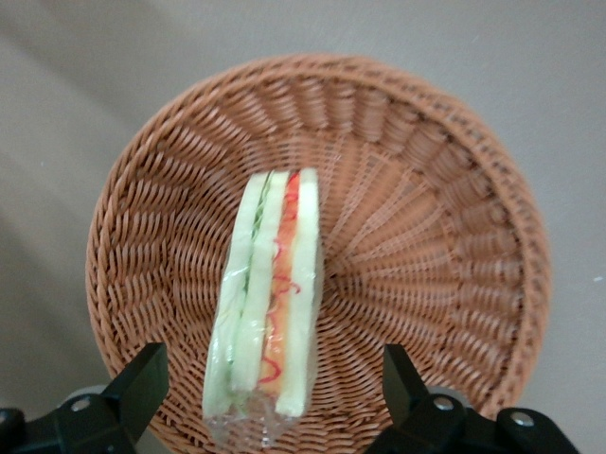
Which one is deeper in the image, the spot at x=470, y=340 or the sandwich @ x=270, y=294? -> the spot at x=470, y=340
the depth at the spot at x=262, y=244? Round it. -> 8 inches
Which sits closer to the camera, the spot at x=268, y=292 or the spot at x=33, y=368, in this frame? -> the spot at x=268, y=292
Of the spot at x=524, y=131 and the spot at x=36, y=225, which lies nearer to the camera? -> the spot at x=524, y=131
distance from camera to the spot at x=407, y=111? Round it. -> 8 inches
